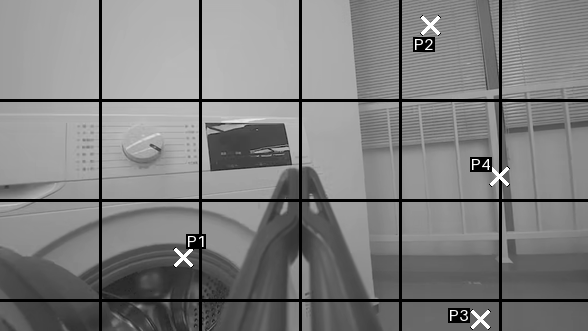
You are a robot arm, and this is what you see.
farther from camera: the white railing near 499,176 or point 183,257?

The white railing near 499,176.

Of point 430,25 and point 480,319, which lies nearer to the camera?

Point 480,319.

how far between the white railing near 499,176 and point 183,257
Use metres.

2.24 m.

